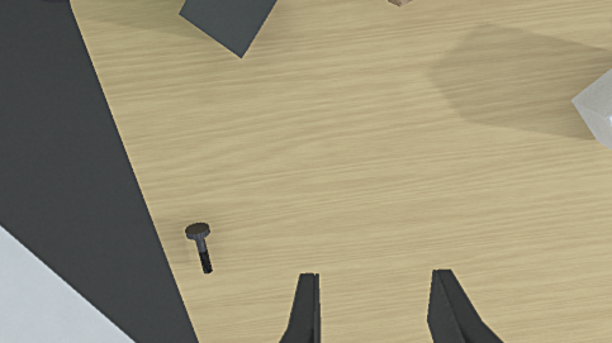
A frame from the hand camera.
> How far must I push the gripper forward so the fingertips line up with the bolt @ (199, 234), in millimeters? No need to be exact.
91 mm
> You're trying to reach the bolt @ (199, 234). Move left or right?
left
> Up or down in my own frame, to aim at the cube @ (229, 1)?
up
> Shift the hand to face the spot at pixel (274, 322): how much over and up or down, in millimeters? No need to be exact.
left 44 mm, down 105 mm
> For alignment with the spot at pixel (575, 148), how much vertical motion in the tool frame does the gripper need, in millimeters? No need to be exact.
up 3 mm
